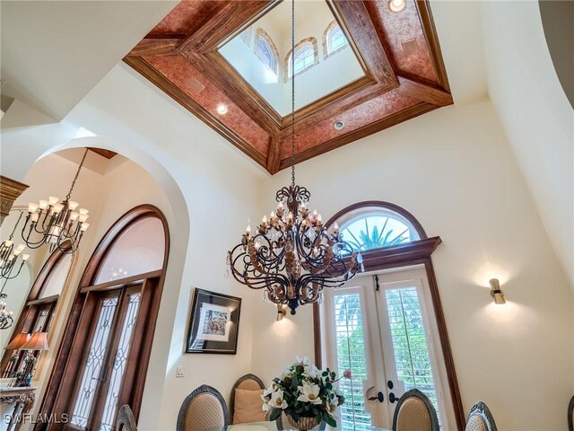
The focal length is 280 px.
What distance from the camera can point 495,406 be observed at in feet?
8.51

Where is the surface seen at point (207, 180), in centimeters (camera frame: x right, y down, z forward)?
(-124, -55, 438)

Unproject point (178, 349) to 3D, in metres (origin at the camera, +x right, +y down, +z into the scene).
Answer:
(-1.28, 1.58, 3.30)

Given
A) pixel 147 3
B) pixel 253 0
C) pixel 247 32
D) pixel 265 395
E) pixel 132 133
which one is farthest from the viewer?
pixel 247 32

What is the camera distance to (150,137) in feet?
12.1

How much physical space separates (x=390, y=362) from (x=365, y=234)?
1628 millimetres

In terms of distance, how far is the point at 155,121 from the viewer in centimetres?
373

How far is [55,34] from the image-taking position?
5.32 ft

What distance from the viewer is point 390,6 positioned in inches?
119

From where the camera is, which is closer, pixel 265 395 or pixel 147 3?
pixel 147 3

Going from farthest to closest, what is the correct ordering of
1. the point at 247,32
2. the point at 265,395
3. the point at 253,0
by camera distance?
the point at 247,32 > the point at 253,0 > the point at 265,395

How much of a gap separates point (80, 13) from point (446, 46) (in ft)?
10.9

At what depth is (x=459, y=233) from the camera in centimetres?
327

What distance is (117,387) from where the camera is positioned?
3.78m

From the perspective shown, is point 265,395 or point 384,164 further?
point 384,164

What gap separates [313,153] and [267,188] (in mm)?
1098

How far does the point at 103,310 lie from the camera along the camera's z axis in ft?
15.5

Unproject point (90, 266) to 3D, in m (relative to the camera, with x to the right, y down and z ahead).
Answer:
(-3.55, 0.91, 5.06)

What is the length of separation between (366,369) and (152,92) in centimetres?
429

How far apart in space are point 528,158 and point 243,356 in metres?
4.11

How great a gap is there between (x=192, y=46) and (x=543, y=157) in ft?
11.9

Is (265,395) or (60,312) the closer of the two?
(265,395)

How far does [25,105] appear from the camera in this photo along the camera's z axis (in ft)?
7.09
